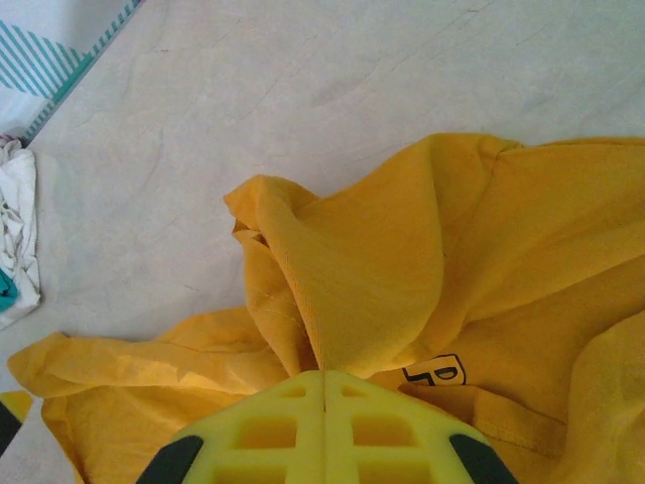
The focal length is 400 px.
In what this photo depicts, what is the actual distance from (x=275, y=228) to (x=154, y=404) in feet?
0.827

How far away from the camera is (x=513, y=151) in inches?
7.61

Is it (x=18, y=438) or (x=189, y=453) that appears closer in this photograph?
(x=189, y=453)

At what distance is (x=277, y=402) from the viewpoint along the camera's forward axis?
0.076 meters

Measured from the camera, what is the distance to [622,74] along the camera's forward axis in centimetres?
17.5

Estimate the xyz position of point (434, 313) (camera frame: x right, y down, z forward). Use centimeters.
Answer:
(6.2, 3.7, 20.8)

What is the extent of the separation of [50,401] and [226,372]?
275 millimetres

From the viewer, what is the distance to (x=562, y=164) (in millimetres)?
184

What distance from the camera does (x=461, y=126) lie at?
0.212 m

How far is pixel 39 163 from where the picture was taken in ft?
1.520

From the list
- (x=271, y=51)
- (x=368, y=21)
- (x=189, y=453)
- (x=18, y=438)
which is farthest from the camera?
(x=18, y=438)

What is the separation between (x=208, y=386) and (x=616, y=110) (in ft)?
0.963

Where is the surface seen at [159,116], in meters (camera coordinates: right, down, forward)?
(-0.138, -0.111, 0.344)

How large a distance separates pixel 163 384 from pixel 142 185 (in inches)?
6.93

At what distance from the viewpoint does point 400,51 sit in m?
0.228

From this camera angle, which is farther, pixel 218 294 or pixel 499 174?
pixel 218 294

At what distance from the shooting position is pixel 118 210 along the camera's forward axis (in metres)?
0.381
